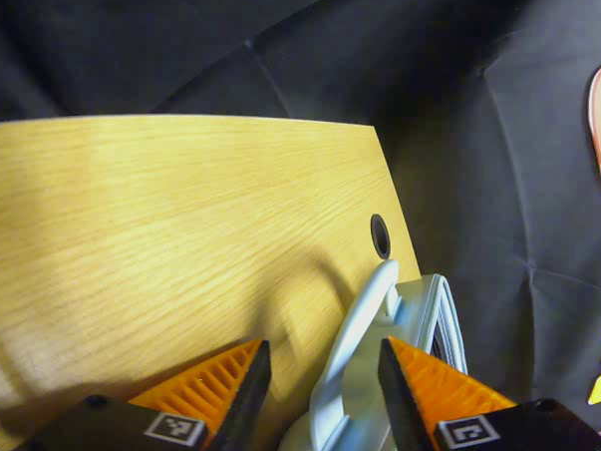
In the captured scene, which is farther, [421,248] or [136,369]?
[421,248]

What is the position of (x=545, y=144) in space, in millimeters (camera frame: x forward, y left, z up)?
(313, -322, 119)

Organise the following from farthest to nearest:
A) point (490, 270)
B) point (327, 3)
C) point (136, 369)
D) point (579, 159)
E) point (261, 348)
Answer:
1. point (490, 270)
2. point (327, 3)
3. point (579, 159)
4. point (261, 348)
5. point (136, 369)

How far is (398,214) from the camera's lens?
418 millimetres

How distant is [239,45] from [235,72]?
7.8 cm

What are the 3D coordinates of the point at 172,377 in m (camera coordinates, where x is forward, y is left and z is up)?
(0.095, 0.047, -0.062)

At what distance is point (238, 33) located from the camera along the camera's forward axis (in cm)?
36.2

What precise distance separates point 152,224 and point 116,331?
4.8cm

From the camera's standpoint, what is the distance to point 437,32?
322mm

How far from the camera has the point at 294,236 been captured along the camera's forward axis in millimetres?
194

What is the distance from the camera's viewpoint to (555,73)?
26.8cm

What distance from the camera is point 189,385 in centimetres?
9.3

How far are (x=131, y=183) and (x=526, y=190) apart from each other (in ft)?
1.44

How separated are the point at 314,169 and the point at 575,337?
527 millimetres

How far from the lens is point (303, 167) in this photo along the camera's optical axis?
224mm

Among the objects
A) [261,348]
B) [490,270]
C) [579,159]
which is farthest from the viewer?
[490,270]

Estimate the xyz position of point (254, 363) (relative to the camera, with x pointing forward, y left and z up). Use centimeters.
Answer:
(11.3, 1.9, -6.1)

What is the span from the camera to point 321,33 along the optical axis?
38.2cm

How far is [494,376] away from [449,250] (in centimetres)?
30.7

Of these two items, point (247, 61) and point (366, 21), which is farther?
point (247, 61)

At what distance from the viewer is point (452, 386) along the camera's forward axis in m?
0.09

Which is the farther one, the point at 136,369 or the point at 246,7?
the point at 246,7

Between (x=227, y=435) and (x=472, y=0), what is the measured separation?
518mm
